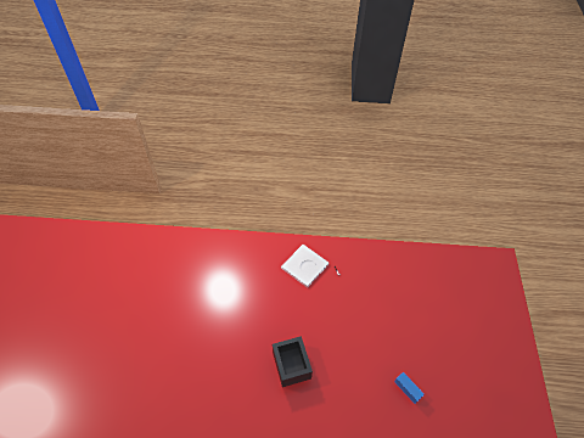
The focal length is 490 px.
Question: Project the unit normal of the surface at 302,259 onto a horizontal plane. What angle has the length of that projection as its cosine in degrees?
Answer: 84 deg

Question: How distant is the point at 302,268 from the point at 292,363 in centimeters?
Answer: 23 cm

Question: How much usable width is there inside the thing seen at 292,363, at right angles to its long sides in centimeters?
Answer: 5 cm

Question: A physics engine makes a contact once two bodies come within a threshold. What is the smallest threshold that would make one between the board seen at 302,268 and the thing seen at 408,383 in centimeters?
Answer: 28 cm

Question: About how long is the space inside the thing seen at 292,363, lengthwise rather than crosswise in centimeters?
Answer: 6 cm

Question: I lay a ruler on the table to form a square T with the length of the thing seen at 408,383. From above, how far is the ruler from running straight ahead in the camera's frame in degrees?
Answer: 51 deg

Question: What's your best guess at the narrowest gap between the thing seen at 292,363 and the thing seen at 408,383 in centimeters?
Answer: 17 cm

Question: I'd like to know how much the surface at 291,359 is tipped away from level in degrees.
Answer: 0 deg

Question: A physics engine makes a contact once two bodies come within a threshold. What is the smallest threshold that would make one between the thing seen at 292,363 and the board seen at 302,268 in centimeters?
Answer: 14 cm

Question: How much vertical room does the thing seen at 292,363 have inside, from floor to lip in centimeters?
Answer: 4 cm

